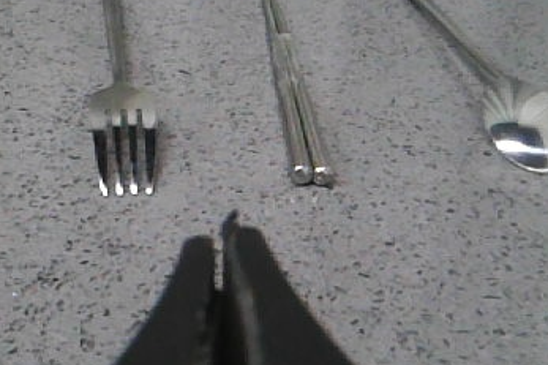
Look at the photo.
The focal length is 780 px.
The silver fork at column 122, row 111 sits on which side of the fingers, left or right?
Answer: left
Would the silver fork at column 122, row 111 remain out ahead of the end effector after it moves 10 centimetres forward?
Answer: yes
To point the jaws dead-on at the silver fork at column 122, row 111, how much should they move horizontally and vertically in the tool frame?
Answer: left by 3.7 centimetres; down by 4.1 centimetres
